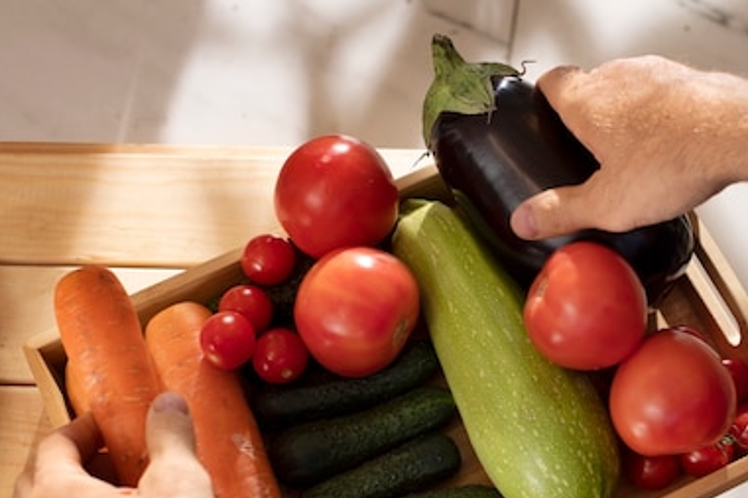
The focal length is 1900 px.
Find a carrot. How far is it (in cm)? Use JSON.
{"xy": [237, 483], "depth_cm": 111.6}
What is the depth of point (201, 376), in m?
1.14
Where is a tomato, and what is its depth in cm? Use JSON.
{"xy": [672, 394], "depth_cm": 109.5}
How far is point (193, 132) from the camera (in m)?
1.67
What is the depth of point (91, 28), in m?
1.70
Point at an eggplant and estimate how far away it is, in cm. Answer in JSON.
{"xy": [524, 164], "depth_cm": 113.9}
